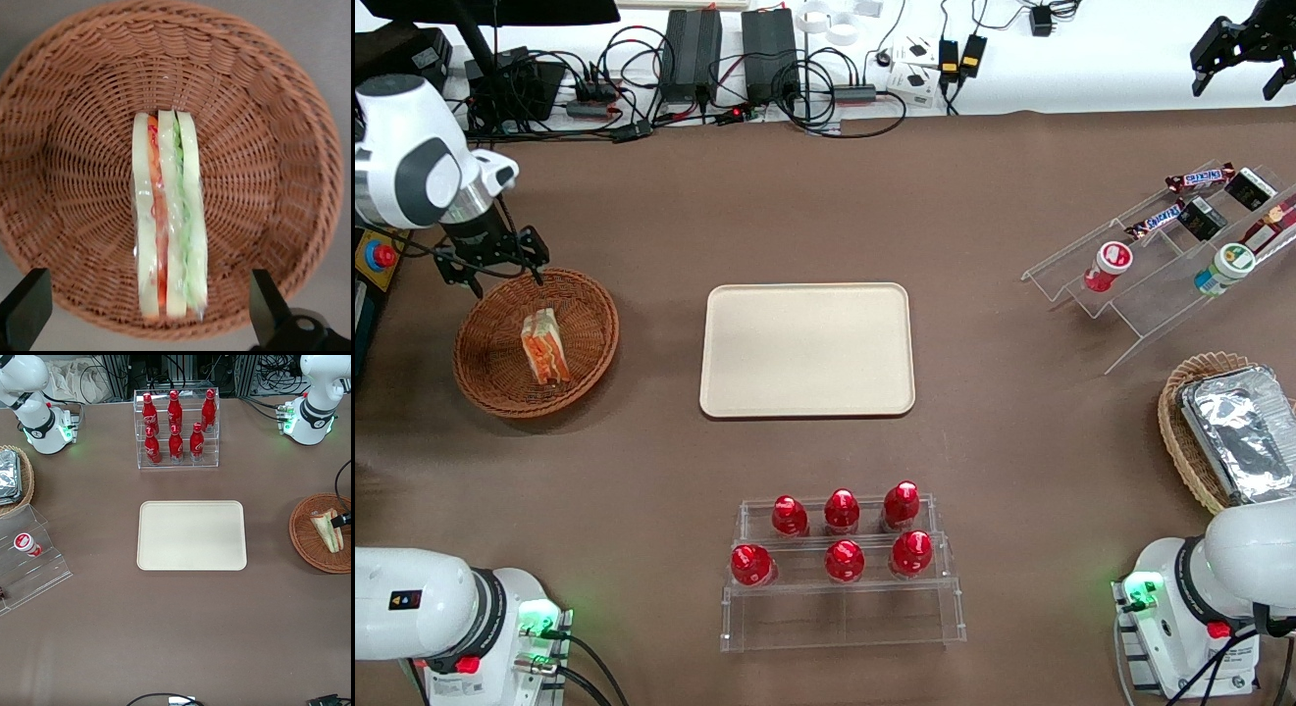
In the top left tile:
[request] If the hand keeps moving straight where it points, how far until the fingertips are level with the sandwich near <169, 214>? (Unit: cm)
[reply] That'd be 7.4 cm.
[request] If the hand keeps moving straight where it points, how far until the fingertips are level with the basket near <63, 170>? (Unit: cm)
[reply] That'd be 15.9 cm.
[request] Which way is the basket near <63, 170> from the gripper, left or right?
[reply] left
